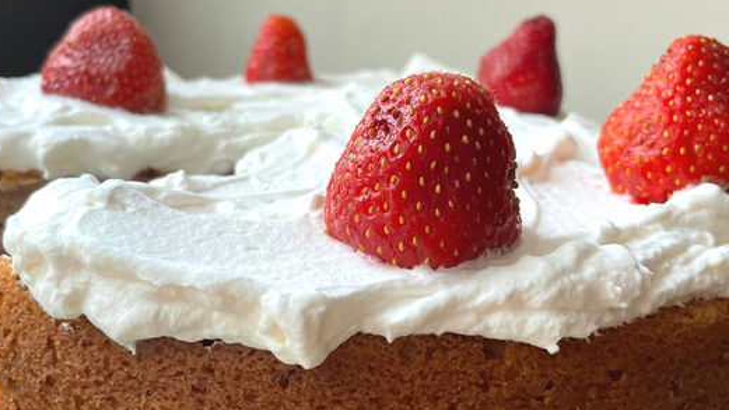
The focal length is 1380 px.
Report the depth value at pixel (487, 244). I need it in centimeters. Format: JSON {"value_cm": 23.3}
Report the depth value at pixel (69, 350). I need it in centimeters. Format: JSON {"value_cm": 23.4}
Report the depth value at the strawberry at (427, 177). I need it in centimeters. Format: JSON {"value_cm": 22.5}
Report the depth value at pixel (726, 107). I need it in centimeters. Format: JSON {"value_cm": 26.7}
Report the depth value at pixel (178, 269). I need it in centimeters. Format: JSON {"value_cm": 22.4}
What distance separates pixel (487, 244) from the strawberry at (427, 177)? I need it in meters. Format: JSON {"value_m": 0.017}
